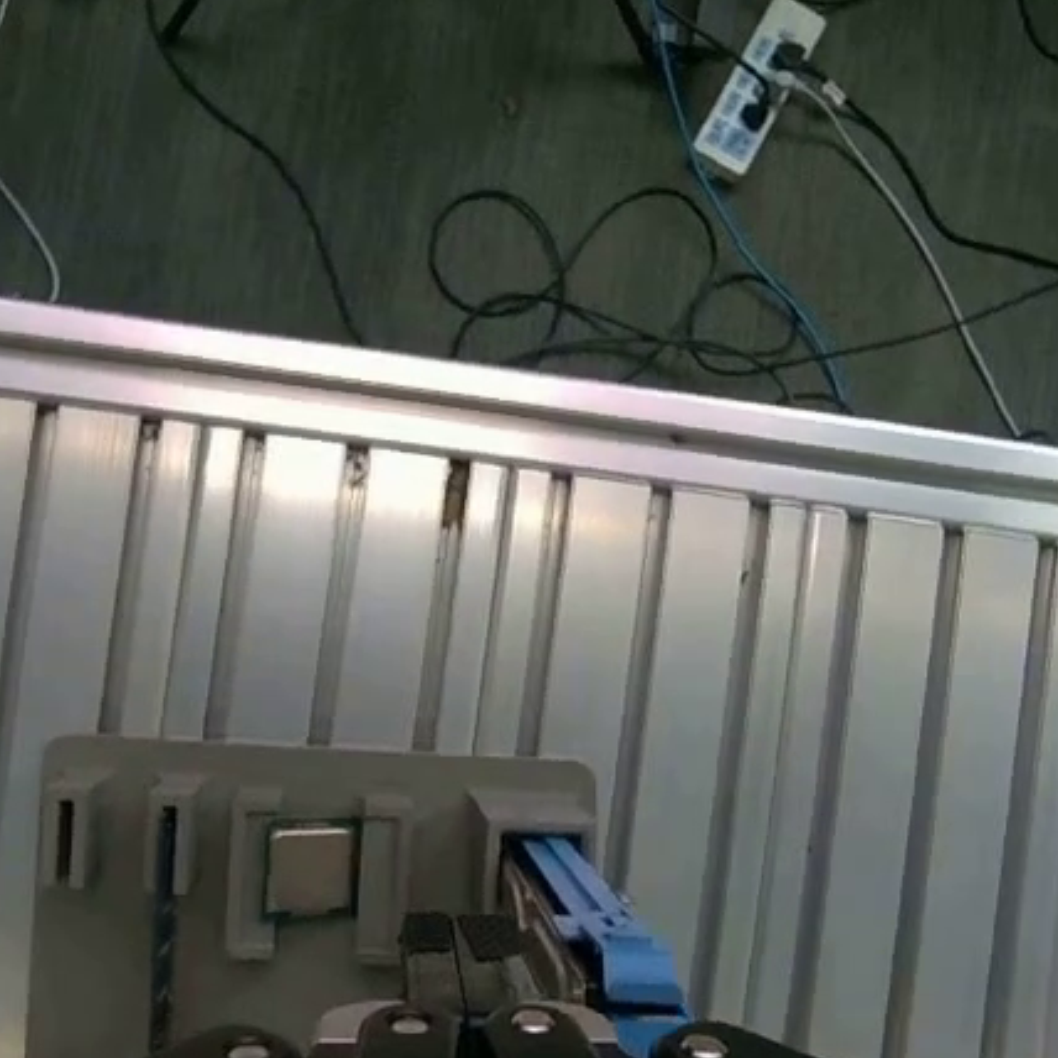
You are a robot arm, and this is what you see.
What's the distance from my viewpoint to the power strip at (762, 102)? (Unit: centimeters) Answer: It's 122.7 centimeters away.
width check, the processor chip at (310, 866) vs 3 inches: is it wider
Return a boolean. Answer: False
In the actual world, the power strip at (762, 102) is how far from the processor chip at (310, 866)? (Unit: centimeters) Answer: 122.1 centimeters
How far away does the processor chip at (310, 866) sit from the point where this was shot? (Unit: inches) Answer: 14.0 inches, roughly.
